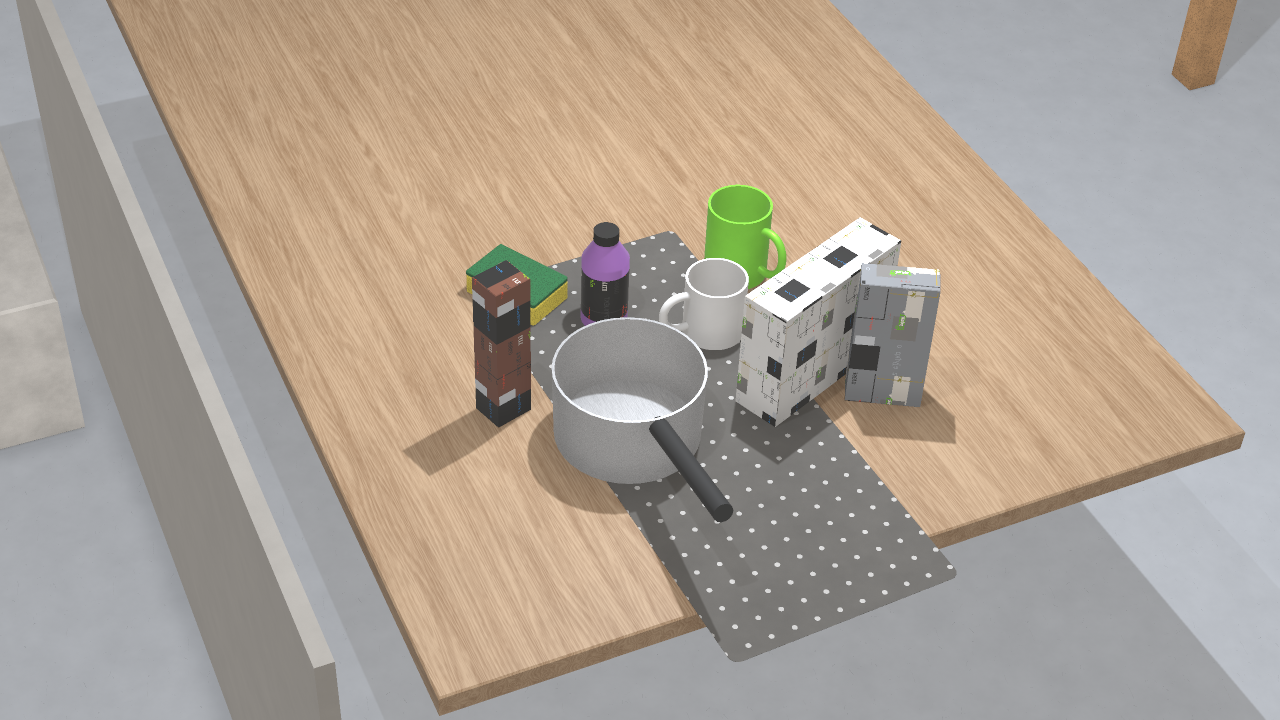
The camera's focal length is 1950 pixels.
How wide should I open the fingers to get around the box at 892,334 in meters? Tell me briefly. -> Somewhere near 0.09 m.
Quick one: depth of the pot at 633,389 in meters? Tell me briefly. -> Looks like 2.23 m.
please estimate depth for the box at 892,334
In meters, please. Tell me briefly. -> The box at 892,334 sits about 2.16 m away.
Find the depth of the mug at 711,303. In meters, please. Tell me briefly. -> The depth is 2.24 m.
